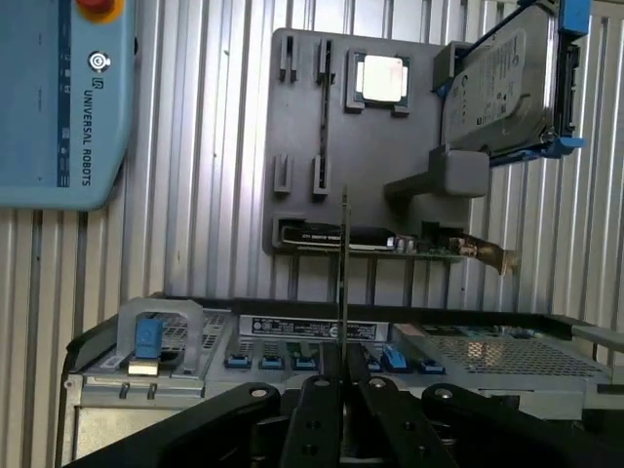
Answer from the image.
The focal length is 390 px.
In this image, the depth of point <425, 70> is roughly 382 millimeters.
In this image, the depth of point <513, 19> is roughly 278 millimeters.
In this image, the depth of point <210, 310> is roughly 364 millimeters.
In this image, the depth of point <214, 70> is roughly 367 millimeters.
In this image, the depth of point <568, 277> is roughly 414 millimeters.
